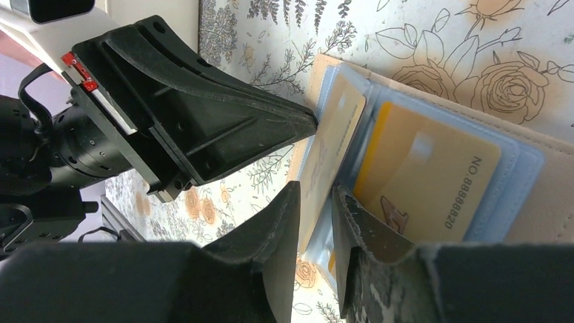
Input: Relative to my fingertips, how far to the side is the gold credit card located at 430,163? Tell me briefly.
Output: Around 1.6 in to the right.
